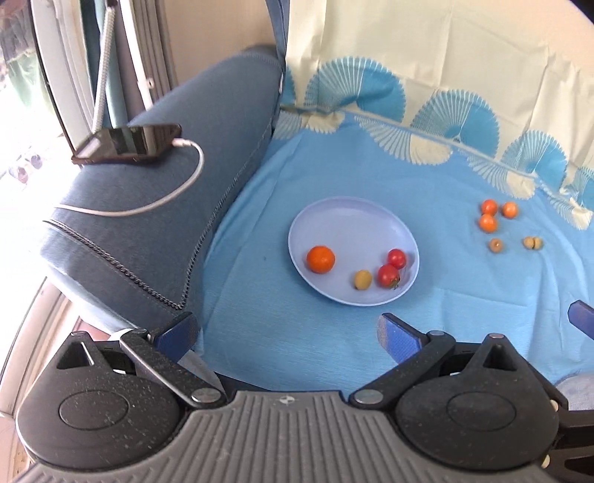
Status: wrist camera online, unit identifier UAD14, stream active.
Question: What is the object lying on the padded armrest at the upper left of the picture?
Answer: Phone

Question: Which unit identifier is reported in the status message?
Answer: UAD14

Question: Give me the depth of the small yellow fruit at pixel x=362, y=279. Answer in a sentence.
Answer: The distance between the camera and the small yellow fruit at pixel x=362, y=279 comes out to 35.3 cm.

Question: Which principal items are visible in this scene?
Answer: Plate, small fruits, phone, cable, patterned cloth, gripper

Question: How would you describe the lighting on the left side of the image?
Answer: The left edge is very bright and overexposed.

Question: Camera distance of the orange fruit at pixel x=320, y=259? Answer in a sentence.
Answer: The estimated depth of the orange fruit at pixel x=320, y=259 from the camera is 36.2 cm.

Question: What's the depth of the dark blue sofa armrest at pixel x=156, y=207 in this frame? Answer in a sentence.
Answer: Relative to the camera, the dark blue sofa armrest at pixel x=156, y=207 sits at a depth of 26.6 cm.

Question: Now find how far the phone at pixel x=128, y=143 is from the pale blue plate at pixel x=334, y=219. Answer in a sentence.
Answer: The real-world distance between the pale blue plate at pixel x=334, y=219 and the phone at pixel x=128, y=143 is approximately 32.0 cm.

